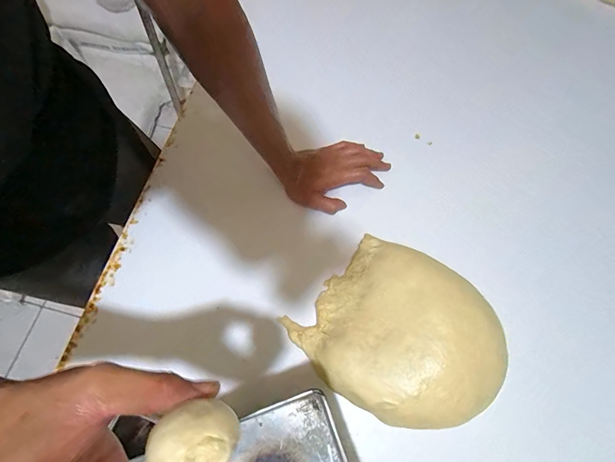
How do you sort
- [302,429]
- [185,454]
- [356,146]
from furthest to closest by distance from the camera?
[356,146], [302,429], [185,454]

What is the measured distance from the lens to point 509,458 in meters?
0.432

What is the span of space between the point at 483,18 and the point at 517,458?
0.892 m

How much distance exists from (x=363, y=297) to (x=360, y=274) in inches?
1.47

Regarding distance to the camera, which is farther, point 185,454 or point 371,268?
point 371,268

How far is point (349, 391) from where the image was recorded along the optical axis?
1.409 ft

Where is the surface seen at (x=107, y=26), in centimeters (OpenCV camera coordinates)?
(-91.9, -93.5, 154.4)

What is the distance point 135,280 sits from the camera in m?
0.522

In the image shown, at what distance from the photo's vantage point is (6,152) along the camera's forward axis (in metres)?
0.399

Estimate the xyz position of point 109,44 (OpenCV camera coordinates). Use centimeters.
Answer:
(-92.8, -86.9, 157.3)

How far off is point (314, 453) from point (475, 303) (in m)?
0.274

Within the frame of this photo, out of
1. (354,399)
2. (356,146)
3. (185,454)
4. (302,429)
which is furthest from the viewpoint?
(356,146)

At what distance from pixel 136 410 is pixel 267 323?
1.032ft

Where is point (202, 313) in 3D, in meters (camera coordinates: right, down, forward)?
(-0.157, 0.124, 0.502)

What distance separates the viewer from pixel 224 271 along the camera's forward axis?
539 millimetres

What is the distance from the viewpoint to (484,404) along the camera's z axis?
1.344ft

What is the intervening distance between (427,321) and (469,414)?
117mm

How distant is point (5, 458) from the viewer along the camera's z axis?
153 mm

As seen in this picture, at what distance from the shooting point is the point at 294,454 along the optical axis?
1.227 ft

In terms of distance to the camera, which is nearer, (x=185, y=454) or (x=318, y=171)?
(x=185, y=454)

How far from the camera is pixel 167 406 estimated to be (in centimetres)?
18.5

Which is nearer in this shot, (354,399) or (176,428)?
(176,428)

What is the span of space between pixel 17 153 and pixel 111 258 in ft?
0.622
